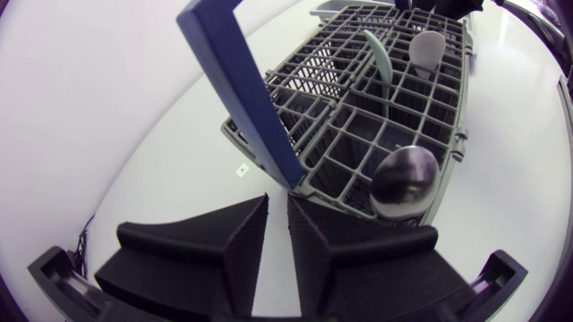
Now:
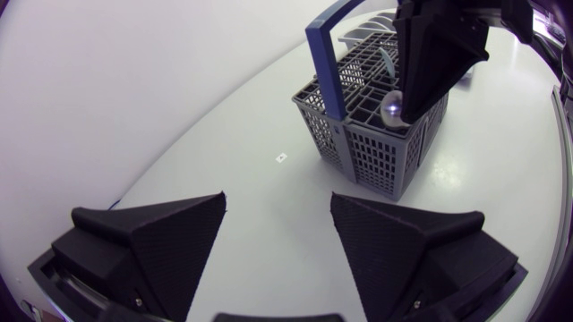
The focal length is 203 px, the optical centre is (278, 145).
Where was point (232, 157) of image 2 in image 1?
[189, 169]
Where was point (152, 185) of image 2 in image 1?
[118, 201]
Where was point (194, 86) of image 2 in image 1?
[149, 83]
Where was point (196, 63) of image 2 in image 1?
[148, 57]
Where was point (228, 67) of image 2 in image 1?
[185, 57]
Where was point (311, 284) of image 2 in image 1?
out of view
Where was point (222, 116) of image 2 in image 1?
[180, 115]
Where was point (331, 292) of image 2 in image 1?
out of view
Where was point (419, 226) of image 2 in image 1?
on the gripper
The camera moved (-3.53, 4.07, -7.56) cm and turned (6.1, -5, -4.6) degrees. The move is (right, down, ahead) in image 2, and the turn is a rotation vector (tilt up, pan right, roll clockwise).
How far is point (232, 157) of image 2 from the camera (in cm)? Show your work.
Same point in image 1: (189, 169)
Lens distortion: too large to triangulate
Estimated depth ≈ 41.0 cm
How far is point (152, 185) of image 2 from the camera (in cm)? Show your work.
Same point in image 1: (118, 201)
Lens distortion: too large to triangulate
Estimated depth ≈ 48.2 cm
